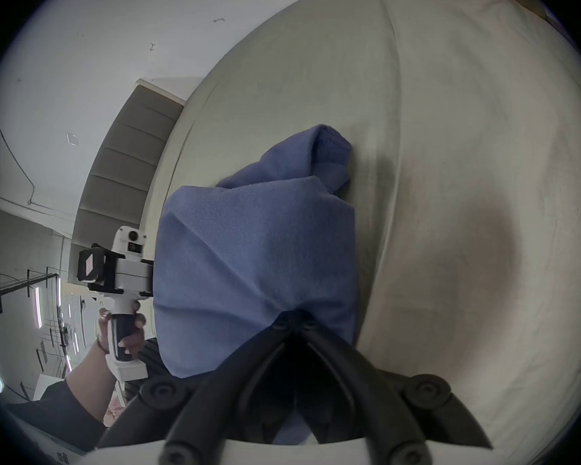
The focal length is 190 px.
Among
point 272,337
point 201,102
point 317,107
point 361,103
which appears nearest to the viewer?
point 272,337

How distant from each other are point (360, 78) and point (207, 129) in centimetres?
28.5

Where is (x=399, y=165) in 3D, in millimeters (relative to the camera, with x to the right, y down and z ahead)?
(60, -37, 90)

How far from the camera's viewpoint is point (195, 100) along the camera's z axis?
60.2cm

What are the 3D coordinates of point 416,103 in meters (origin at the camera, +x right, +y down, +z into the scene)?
(0.077, -0.080, 0.083)

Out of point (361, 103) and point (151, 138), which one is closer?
point (361, 103)

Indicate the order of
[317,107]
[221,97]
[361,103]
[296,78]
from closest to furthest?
[361,103] → [317,107] → [296,78] → [221,97]

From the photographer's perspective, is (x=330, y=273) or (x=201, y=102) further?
(x=201, y=102)

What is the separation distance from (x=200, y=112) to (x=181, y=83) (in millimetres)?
796

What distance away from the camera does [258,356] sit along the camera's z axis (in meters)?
0.065

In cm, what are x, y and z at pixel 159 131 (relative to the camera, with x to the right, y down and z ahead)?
(-72.1, -55.7, 79.4)

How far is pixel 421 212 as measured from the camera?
0.262 ft

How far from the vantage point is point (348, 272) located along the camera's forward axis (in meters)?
0.096

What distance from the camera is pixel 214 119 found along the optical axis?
0.955 feet

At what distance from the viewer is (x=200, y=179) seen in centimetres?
25.1

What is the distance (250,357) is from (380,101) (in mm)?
161

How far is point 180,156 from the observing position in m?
0.397

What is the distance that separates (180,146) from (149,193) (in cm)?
40.7

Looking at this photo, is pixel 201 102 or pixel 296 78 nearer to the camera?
pixel 296 78

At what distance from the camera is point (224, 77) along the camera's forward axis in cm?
38.9

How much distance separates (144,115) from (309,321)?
1238 millimetres

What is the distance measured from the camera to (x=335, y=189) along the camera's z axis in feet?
0.361

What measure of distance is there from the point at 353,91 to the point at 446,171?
92 millimetres
